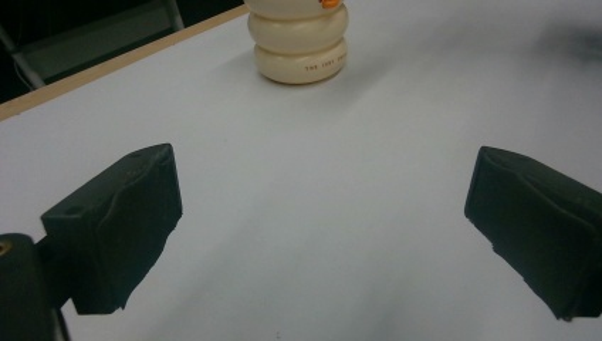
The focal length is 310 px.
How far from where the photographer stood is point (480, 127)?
0.837 feet

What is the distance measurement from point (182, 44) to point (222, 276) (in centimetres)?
37.9

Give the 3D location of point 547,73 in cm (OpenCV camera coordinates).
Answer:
(25.1, -10.0, 31.2)

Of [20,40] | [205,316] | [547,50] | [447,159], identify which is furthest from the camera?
[20,40]

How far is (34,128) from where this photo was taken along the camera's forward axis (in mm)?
305

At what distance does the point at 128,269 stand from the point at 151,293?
0.392ft

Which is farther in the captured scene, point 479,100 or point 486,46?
point 486,46

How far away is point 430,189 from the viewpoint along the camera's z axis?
0.688 ft

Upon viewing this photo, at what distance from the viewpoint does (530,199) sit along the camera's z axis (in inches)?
2.71

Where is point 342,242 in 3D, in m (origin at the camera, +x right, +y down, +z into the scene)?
(0.025, 0.043, 0.185)

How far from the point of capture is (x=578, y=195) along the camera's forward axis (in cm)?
6.4

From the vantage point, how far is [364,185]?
0.217 metres

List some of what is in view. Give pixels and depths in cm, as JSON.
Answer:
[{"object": "cream ribbed holder", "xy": [298, 41], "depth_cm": 28.7}]

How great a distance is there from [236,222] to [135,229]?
133 mm

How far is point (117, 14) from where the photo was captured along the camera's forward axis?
4.997 ft

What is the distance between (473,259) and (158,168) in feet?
0.553

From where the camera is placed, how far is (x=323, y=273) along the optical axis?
171 millimetres

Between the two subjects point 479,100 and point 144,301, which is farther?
point 479,100
